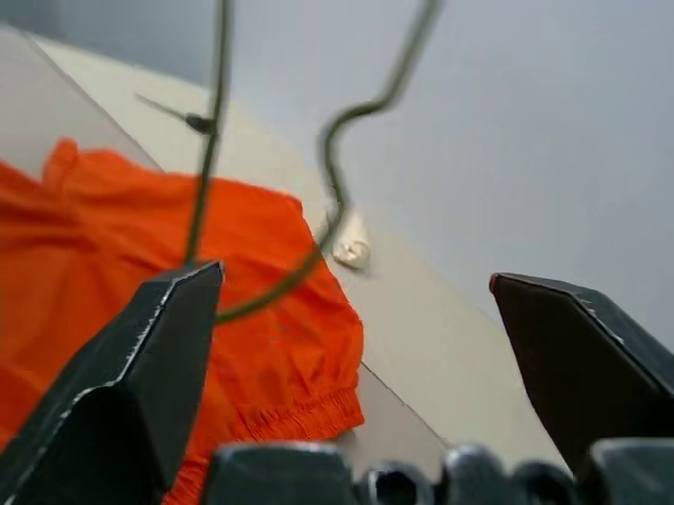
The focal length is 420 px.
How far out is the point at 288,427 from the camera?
259 mm

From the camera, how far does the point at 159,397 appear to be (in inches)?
2.53

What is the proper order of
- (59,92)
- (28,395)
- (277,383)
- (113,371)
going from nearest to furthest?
(113,371)
(28,395)
(277,383)
(59,92)

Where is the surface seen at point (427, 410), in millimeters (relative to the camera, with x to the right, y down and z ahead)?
(89, 151, 393)

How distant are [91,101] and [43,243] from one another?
362 millimetres

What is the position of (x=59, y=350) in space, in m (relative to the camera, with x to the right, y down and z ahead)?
(-0.149, 0.054, 0.225)

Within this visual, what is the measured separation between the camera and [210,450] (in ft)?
0.720

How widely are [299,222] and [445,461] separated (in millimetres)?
400

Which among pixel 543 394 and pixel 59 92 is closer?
pixel 543 394

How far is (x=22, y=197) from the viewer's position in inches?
11.37

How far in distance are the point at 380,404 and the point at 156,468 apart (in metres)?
0.329

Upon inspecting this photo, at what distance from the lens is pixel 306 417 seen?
0.273m

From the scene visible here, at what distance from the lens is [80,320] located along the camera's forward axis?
0.246 m

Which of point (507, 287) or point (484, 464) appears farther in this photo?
point (507, 287)

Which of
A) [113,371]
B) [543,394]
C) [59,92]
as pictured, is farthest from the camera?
[59,92]

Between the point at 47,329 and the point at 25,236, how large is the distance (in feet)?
0.264

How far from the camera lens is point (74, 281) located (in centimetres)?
26.6

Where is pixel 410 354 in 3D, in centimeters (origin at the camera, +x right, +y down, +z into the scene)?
(8.3, 11.1, 45.3)

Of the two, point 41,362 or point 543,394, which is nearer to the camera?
point 543,394

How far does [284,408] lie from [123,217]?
0.207 meters

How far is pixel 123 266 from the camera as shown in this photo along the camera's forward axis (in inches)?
11.41

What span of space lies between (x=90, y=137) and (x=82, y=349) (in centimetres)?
49.4

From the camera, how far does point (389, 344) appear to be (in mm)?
446
